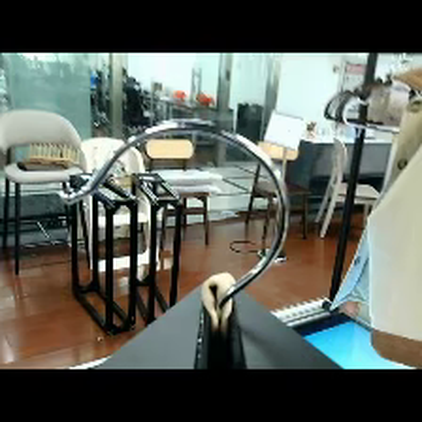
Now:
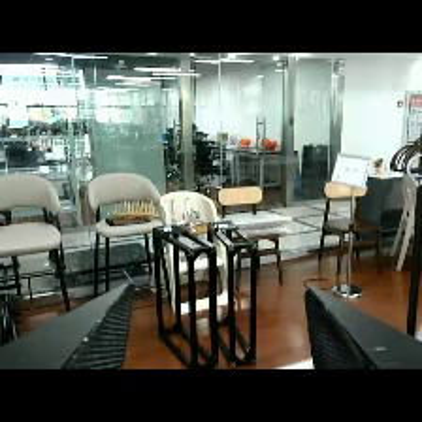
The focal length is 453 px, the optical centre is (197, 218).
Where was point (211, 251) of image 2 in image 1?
[134, 204]
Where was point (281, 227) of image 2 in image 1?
[211, 185]
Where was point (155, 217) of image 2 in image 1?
[74, 164]
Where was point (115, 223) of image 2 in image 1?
[28, 168]
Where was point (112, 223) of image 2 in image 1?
[24, 167]
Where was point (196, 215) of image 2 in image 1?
[121, 166]
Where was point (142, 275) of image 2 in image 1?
[58, 229]
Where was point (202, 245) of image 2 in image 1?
[123, 197]
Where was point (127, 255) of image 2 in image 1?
[42, 205]
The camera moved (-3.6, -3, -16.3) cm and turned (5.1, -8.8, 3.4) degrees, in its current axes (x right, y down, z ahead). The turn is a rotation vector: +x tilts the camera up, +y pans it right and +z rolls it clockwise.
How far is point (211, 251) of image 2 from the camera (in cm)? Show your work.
Same point in image 1: (134, 204)
Lens distortion: small
With the camera's turn undone = (134, 204) rotated by (-5.1, 8.8, -3.4) degrees = (204, 246)
Disparity in x = 204 - 211 = -7 px, too small to triangulate
Depth ≈ 200.5 cm
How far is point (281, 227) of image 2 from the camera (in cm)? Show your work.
Same point in image 1: (211, 185)
Lens distortion: small
With the camera's turn undone = (211, 185) rotated by (-5.1, 8.8, -3.4) degrees = (281, 222)
Disparity in y = 222 - 227 = -5 px, too small to triangulate
Depth ≈ 298.6 cm
